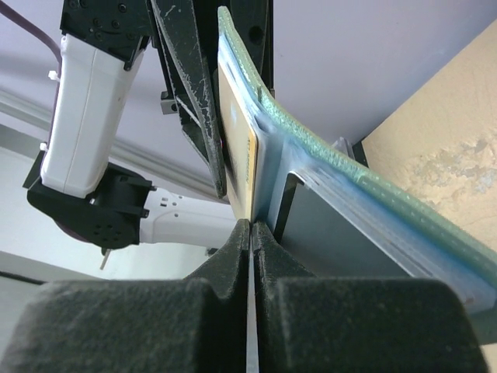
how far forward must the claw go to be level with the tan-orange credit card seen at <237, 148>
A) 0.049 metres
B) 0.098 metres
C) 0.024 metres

C

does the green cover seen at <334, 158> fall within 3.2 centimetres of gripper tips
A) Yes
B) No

B

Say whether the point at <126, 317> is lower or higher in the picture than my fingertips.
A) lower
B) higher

A

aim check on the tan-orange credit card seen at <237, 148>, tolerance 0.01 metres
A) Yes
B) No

B

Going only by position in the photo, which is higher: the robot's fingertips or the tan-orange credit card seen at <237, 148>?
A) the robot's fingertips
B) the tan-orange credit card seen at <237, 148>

B

